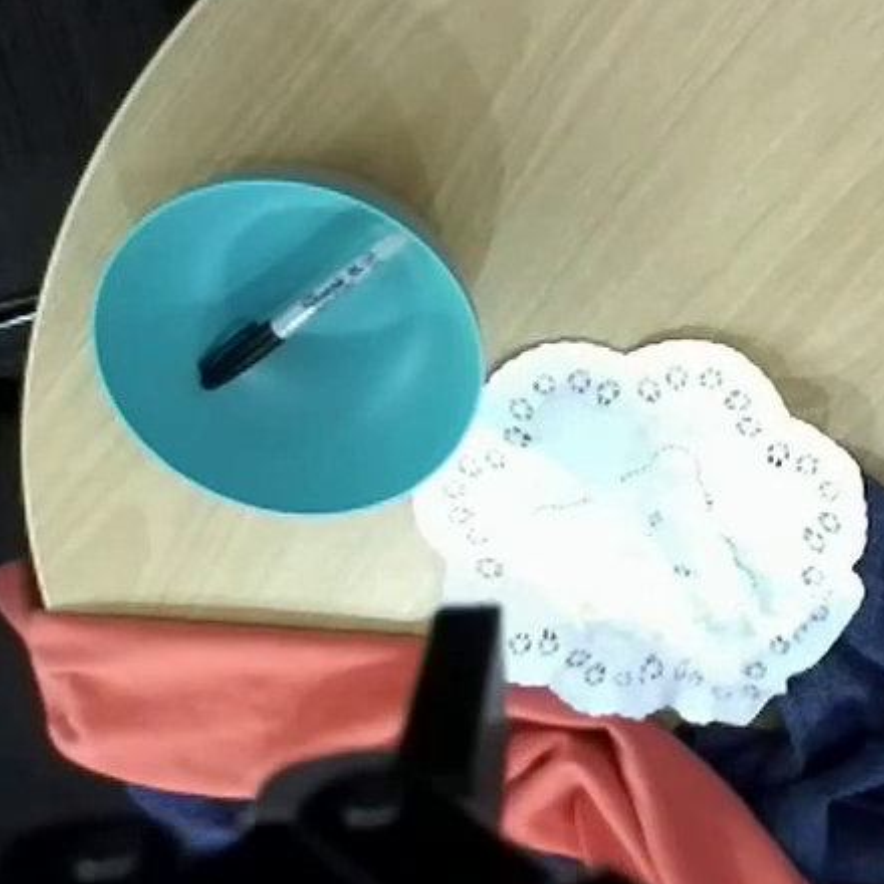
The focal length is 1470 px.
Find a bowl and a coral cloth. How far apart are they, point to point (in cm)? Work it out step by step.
Bowl: at (330, 447), depth: about 71.0 cm
Coral cloth: at (228, 702), depth: about 81.7 cm
Difference across the image: about 15.9 cm
Depth difference = 81.7 - 71.0 = 10.7 cm
Distance = sqrt(difference across the image^2 + depth difference^2) = sqrt(15.9^2 + 10.7^2) = 19.2 cm
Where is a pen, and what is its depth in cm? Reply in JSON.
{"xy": [304, 312], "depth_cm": 65.3}
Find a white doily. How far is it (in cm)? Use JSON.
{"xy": [651, 529], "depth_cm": 77.8}
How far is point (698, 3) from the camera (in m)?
0.62
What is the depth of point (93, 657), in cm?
80.5
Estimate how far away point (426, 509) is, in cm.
77.8
